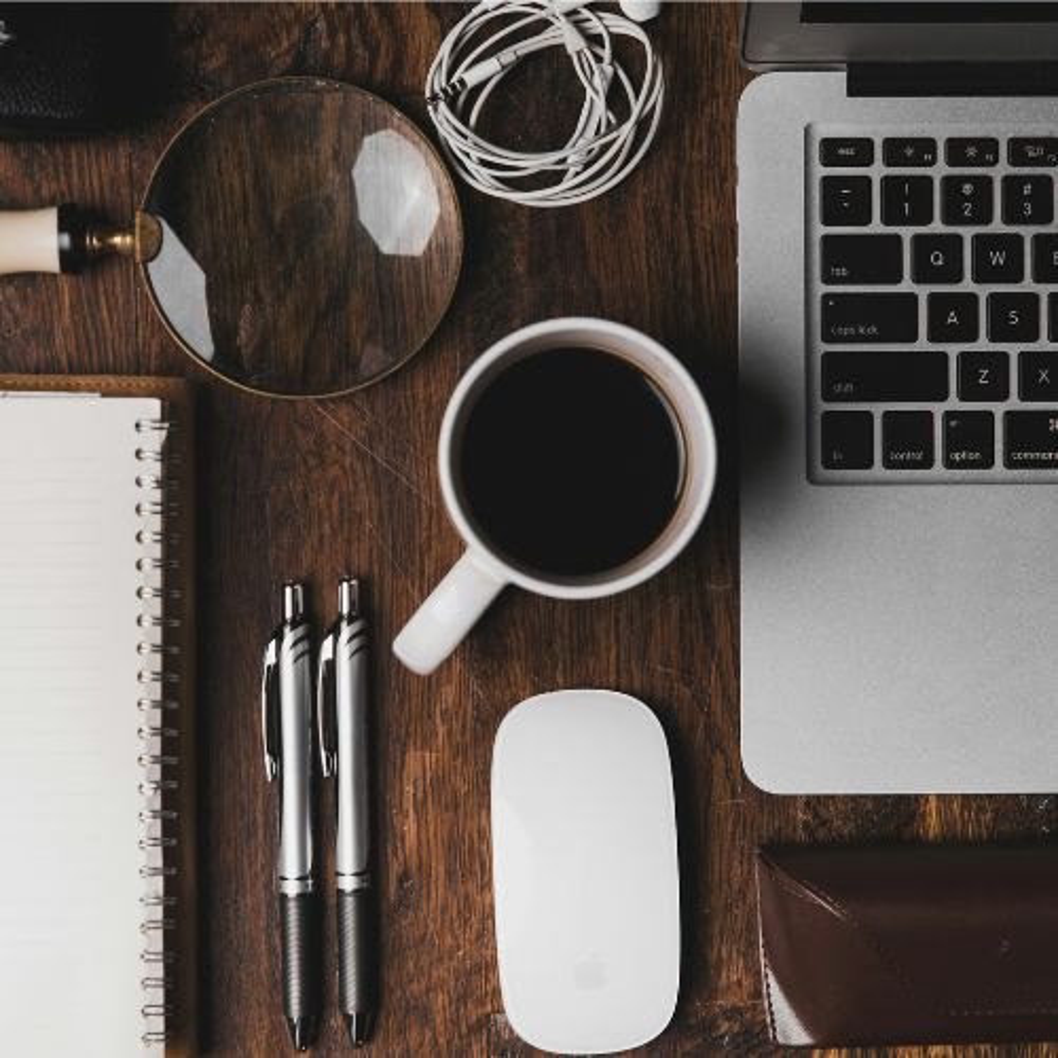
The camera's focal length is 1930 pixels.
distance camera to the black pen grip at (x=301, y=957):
60.4 centimetres
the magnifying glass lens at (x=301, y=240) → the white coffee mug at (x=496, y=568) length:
13.2 centimetres
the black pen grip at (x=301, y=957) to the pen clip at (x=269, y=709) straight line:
7.8 centimetres
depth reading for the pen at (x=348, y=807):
60.5 centimetres
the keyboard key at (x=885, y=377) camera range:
59.5 centimetres
